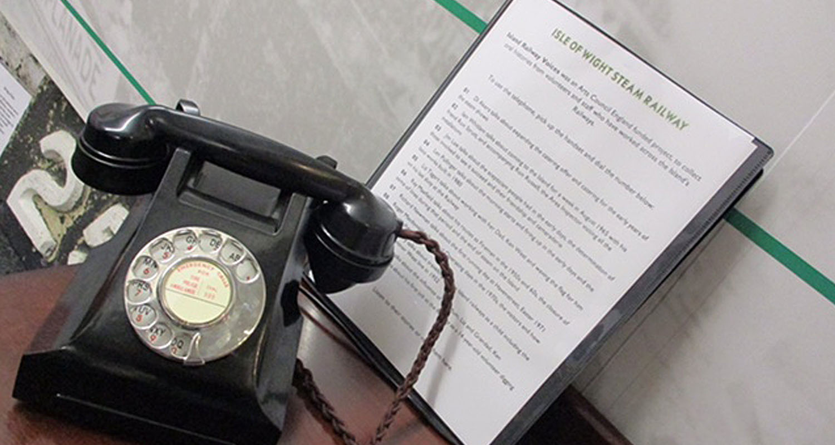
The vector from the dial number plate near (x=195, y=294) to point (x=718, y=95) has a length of 31 centimeters.
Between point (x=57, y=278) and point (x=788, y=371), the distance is 44 centimeters.
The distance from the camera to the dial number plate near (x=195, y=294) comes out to 68 centimeters.
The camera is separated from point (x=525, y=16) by 76 centimeters.
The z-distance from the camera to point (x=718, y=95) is 71 centimeters.
